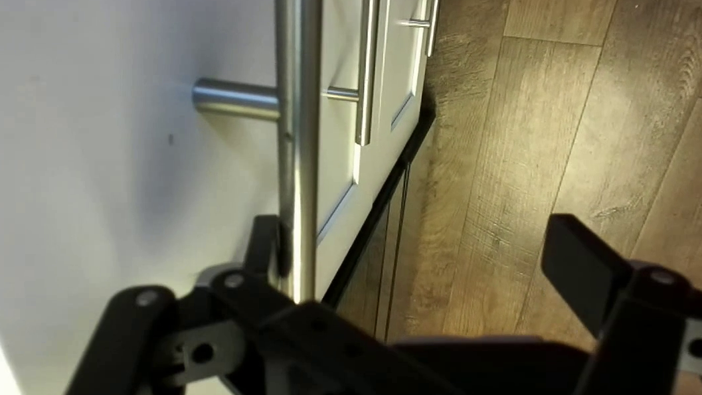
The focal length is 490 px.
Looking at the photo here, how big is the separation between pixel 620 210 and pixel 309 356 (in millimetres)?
974

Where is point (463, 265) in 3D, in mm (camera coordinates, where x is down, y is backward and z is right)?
(149, -1084, 244)

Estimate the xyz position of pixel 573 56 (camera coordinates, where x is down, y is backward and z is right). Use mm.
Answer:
(-234, -824, 367)

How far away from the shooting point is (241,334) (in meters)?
0.107

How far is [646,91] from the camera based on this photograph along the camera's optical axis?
2.677ft

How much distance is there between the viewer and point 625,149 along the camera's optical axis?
86.8 centimetres

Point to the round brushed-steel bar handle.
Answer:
(300, 127)

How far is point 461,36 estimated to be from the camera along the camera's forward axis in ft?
2.827

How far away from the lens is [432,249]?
1.091 meters

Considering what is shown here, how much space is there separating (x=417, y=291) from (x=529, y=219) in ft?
1.040

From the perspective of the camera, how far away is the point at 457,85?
0.904 meters

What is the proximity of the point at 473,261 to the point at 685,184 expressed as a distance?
402 millimetres

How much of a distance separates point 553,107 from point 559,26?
13.7cm

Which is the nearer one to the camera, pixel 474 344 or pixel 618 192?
pixel 474 344

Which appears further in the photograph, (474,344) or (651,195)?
(651,195)

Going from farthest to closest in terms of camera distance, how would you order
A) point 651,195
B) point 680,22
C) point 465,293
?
point 465,293, point 651,195, point 680,22

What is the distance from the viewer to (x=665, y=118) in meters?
0.826

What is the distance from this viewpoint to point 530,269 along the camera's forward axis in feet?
3.404
